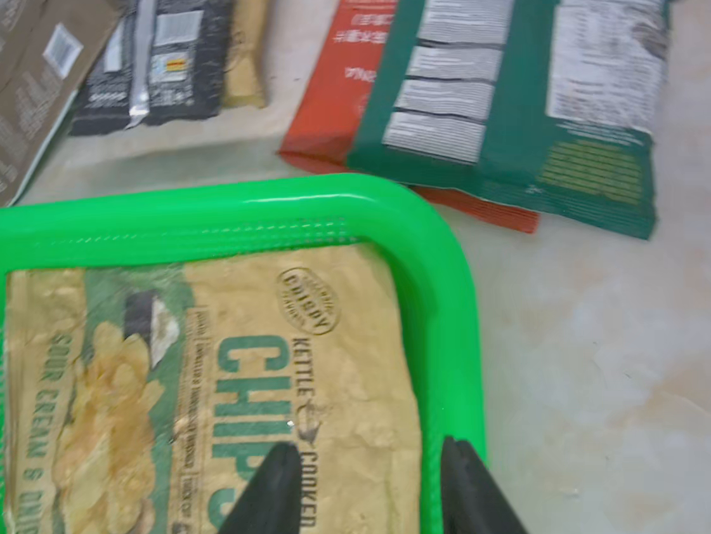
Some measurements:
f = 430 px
**how far is the tan kettle chips bag near (170, 367) in front of gripper along the direction its pointing
Tell me briefly.**
The tan kettle chips bag near (170, 367): 15.0 centimetres.

**Camera view: the tan kettle chips bag near (170, 367) left or right of the gripper? Tell me briefly.**
Left, no doubt.

**does the gripper need to shift left to line up with the red bag near (318, 140)
Yes or no?**
Yes

**how far ahead along the gripper direction is the red bag near (318, 140)
Tell me briefly.**
Approximately 24.2 centimetres.

